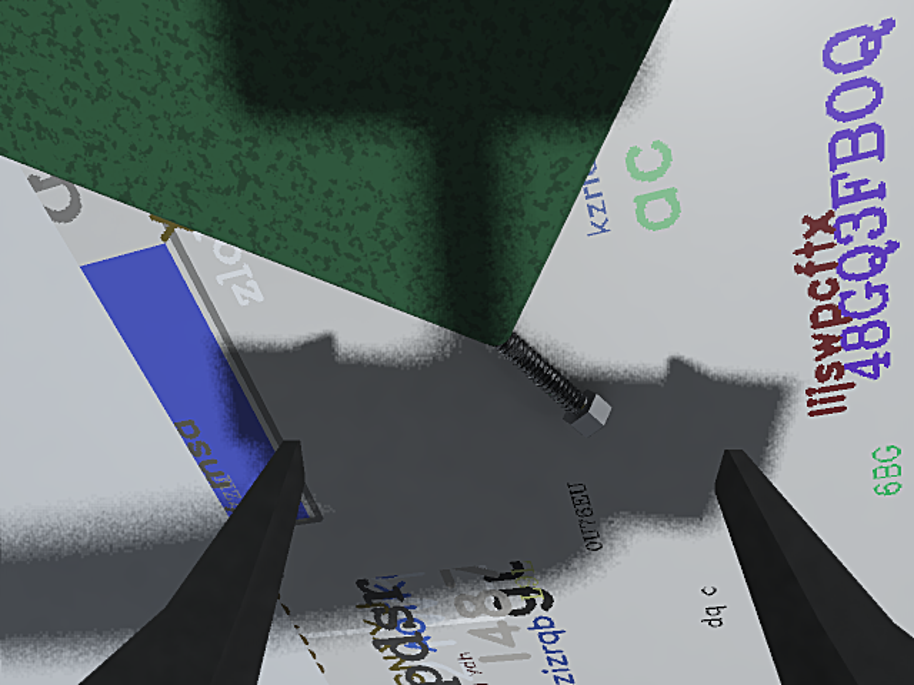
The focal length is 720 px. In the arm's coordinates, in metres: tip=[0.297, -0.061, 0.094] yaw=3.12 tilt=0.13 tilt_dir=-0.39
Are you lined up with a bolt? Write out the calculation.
Bolt: pixel (576, 401)
Spot straight below the gripper: (522, 356)
Gap right in the image ≈ 0.013 m
Gap up in the image ≈ -0.012 m
Image right, in the arm's axes = (cos(yaw), sin(yaw)) = (cos(3.12), sin(3.12)) = (-1.000, 0.022)
Image up, in the arm's axes = (-sin(yaw), cos(yaw)) = (-0.022, -1.000)
Move = gap right * image right + gap up * image up = 0.013 * (-1.000, 0.022) + (-0.012) * (-0.022, -1.000) = (-0.013, 0.012) m
New position = tip + move = (0.297, -0.061) + (-0.013, 0.012) = (0.284, -0.049) m
Length of the move = sqrt((-0.013)^2 + 0.012^2) = 0.018 m
Lined up (within 0.02 m)? 0.018 < 0.02, so yes
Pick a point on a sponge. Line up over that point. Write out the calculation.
Sponge: pixel (336, 129)
Spot straight below the gripper: (522, 356)
Gap right in the image ≈ -0.032 m
Gap up in the image ≈ 0.055 m
Image right, in the arm's axes = (cos(yaw), sin(yaw)) = (cos(3.12), sin(3.12)) = (-1.000, 0.022)
Image up, in the arm's axes = (-sin(yaw), cos(yaw)) = (-0.022, -1.000)
Move = gap right * image right + gap up * image up = -0.032 * (-1.000, 0.022) + 0.055 * (-0.022, -1.000) = (0.031, -0.056) m
New position = tip + move = (0.297, -0.061) + (0.031, -0.056) = (0.328, -0.117) m
Length of the move = sqrt(0.031^2 + (-0.056)^2) = 0.064 m
Lined up to begin with (within 0.02 m)? 0.064 >= 0.02, so no
